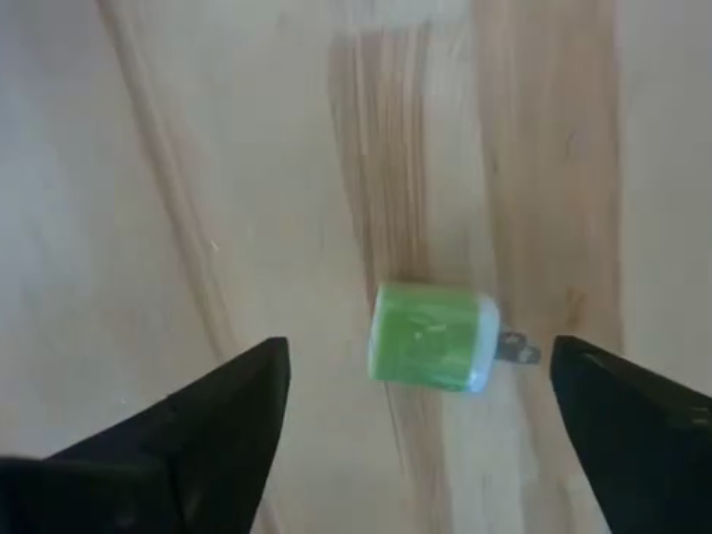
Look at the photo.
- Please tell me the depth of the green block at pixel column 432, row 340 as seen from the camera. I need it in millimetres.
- about 146 mm
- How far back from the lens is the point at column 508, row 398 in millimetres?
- about 181 mm
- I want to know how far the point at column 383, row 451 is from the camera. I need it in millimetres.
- about 188 mm
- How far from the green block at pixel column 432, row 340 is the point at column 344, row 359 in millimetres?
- about 42 mm
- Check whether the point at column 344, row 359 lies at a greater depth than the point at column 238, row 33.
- yes
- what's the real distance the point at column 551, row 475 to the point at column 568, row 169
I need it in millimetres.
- about 123 mm
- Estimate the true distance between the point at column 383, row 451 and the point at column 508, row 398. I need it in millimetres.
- about 53 mm
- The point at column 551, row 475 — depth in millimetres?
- about 191 mm
